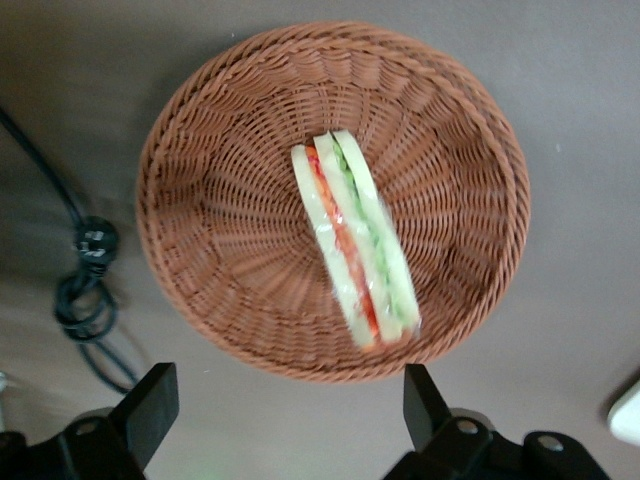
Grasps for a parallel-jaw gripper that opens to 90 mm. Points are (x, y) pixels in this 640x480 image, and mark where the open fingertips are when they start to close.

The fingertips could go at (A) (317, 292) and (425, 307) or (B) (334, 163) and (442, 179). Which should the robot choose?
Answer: A

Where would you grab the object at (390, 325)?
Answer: [[330, 296], [415, 262]]

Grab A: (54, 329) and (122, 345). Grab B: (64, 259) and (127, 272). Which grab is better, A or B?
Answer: B

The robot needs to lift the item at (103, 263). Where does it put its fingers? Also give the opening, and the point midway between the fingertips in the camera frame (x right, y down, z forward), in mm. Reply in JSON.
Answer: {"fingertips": [[56, 251], [132, 281]], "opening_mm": 74, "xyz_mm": [-219, 20, 371]}

